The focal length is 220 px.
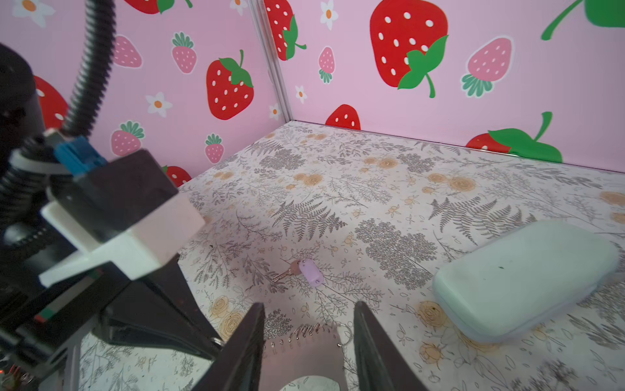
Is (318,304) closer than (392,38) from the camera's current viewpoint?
Yes

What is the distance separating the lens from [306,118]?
0.866 m

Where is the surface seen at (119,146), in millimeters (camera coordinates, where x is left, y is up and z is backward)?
(521, 112, -600)

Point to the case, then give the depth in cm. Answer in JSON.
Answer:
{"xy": [524, 277], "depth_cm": 21.1}

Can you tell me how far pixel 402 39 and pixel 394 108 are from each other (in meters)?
0.146

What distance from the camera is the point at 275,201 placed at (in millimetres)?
489

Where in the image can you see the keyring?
[350,335]

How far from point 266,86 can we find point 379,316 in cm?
81.4

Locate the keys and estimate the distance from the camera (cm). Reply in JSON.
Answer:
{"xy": [309, 272], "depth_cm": 32.3}

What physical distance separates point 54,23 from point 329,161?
67.2cm

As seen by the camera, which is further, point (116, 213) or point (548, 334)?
point (548, 334)

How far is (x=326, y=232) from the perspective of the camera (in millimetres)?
382

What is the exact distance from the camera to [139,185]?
3.57 inches

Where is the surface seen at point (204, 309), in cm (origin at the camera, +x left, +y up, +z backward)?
(15.6, -16.5, -32.5)

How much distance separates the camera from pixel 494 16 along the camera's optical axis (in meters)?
0.368

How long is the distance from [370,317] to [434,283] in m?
0.206

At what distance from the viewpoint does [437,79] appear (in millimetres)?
475

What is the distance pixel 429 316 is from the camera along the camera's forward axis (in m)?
0.248

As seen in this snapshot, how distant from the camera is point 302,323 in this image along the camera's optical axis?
276mm

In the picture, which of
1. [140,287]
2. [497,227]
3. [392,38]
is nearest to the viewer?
[140,287]
